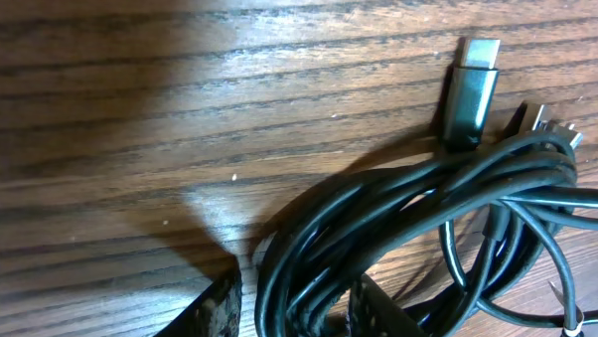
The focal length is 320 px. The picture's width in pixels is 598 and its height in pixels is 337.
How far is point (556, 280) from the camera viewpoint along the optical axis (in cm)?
22.0

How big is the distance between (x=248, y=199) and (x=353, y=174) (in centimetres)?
3.1

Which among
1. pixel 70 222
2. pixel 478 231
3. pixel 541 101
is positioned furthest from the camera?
pixel 478 231

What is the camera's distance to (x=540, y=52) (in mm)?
102

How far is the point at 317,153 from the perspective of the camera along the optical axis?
3.36 inches

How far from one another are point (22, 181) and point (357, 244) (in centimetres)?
8.0

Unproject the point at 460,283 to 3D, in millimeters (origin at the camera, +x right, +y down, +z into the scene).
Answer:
(62, 44, 123)

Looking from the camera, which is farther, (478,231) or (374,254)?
(478,231)

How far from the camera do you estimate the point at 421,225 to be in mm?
90

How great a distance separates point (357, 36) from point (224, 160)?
42mm

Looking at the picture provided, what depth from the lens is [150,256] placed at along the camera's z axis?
0.080m

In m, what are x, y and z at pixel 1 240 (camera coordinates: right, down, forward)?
(-0.059, 0.014, 0.064)

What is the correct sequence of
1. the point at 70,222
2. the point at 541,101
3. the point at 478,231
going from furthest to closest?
the point at 478,231, the point at 541,101, the point at 70,222

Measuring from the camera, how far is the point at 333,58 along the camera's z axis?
0.074 meters

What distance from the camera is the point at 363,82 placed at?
0.264ft

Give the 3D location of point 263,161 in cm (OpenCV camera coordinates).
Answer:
(-0.9, -0.2, 8.0)

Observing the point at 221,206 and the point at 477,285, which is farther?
the point at 477,285

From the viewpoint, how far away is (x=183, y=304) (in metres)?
0.092

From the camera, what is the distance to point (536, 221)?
0.357 ft

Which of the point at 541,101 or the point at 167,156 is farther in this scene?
the point at 541,101

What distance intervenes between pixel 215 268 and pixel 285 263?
2.0cm

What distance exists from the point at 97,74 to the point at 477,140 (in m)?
0.098
